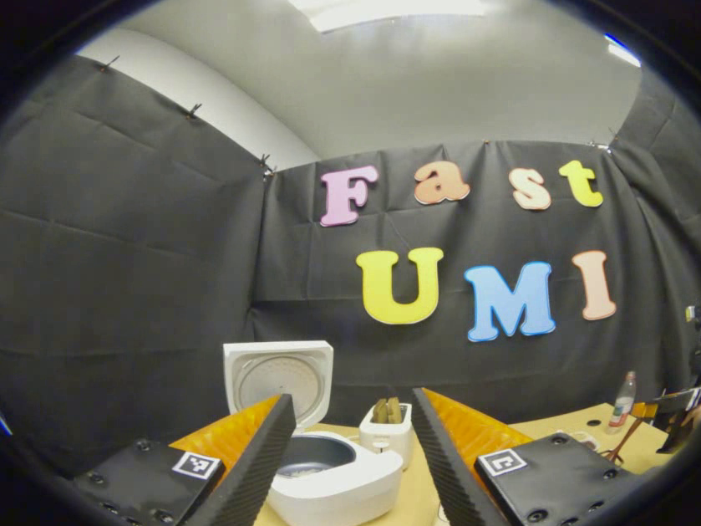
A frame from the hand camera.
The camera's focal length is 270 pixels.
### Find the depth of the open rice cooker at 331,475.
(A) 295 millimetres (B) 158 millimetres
(A)

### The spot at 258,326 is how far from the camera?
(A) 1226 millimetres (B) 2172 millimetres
(A)

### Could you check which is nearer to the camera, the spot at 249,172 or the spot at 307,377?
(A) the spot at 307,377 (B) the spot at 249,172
(A)

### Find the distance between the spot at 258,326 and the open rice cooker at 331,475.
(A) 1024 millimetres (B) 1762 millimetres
(A)

